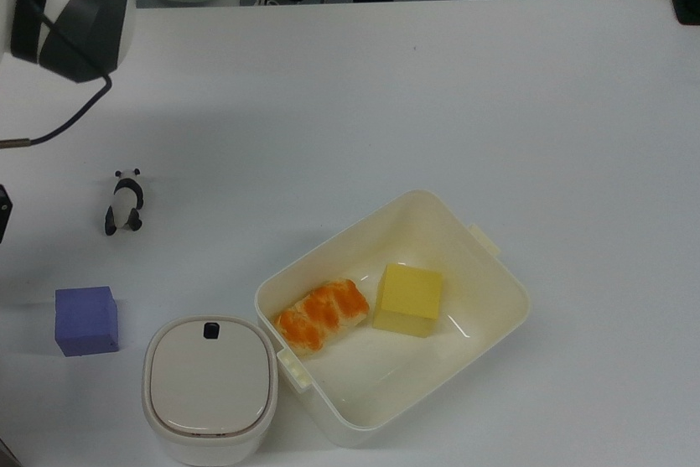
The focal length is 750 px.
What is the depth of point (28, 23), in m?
0.584
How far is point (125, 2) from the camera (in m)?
0.599
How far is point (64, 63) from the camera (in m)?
0.608
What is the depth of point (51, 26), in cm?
58.5
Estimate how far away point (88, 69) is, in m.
0.613
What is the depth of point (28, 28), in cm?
58.6
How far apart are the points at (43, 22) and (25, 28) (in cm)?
1.6
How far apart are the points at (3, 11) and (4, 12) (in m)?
0.001
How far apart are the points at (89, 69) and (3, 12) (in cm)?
9.6
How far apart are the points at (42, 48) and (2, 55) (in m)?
0.051
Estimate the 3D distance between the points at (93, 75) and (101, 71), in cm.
0.7
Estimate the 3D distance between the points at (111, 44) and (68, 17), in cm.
3.9
